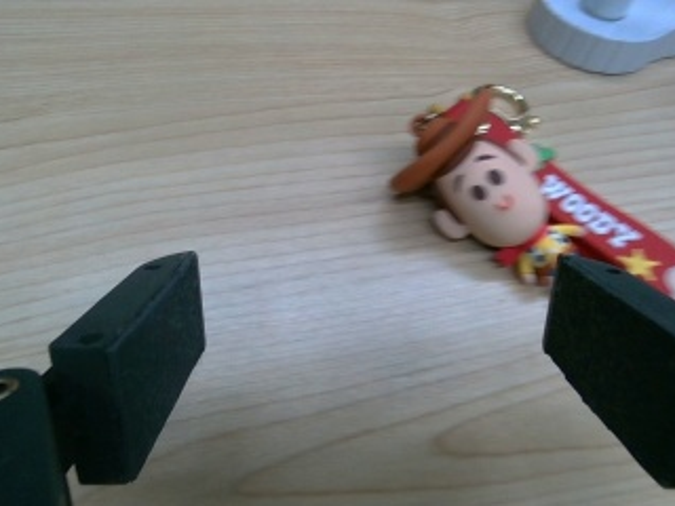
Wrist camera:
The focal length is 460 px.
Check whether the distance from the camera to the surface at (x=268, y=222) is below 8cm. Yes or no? no
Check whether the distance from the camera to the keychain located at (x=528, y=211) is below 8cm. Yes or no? no
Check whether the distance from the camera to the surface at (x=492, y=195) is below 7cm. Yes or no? no
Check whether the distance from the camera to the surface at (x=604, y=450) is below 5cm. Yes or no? no
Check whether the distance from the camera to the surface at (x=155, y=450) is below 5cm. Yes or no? no
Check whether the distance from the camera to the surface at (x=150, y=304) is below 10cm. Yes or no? yes
